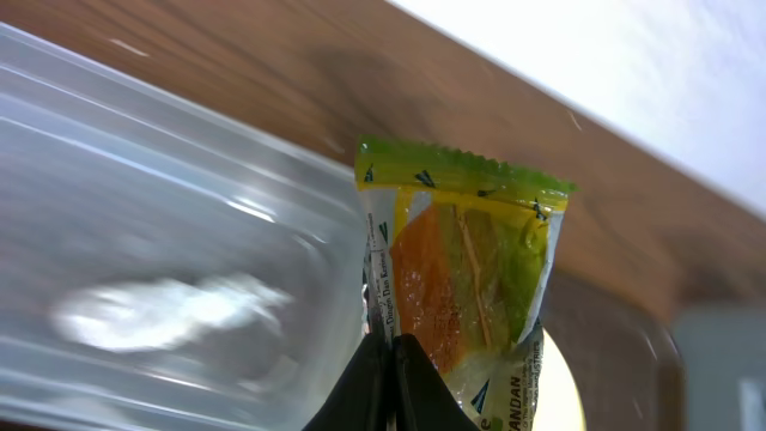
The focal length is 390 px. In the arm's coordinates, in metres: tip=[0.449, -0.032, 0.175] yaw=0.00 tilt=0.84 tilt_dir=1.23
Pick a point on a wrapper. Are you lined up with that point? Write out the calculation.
Wrapper: pixel (463, 210)
Where the gripper would land if lowered vertically: (287, 349)
Offset right in the image: about 0.024 m
Offset up in the image: about 0.040 m
Image right, in the arm's axes = (cos(yaw), sin(yaw)) = (cos(0.00), sin(0.00)) = (1.000, 0.000)
Image up, in the arm's axes = (-sin(yaw), cos(yaw)) = (0.000, 1.000)
Move = offset right * image right + offset up * image up = 0.024 * (1.000, 0.000) + 0.040 * (0.000, 1.000) = (0.024, 0.040) m
New position = tip + move = (0.449, -0.032) + (0.024, 0.040) = (0.473, 0.008) m
Length of the move = sqrt(0.024^2 + 0.040^2) = 0.047 m
Lined up (within 0.02 m)? 0.047 >= 0.02, so no
